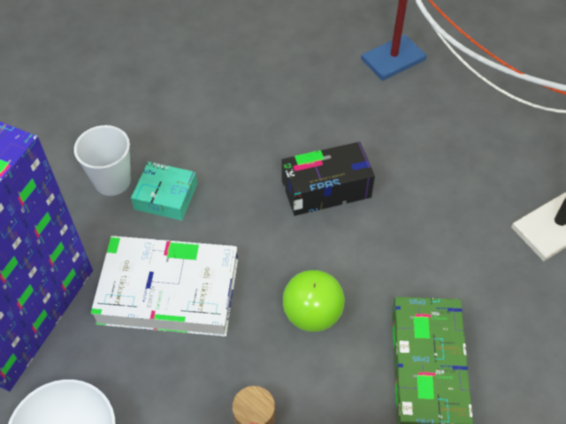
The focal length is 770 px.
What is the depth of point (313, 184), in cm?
110.8
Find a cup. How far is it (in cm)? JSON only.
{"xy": [105, 153], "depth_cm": 117.0}
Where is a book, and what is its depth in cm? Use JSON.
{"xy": [166, 285], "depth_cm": 104.3}
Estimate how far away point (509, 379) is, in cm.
100.3
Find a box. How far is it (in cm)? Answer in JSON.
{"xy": [327, 178], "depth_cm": 111.4}
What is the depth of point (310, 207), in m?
1.138
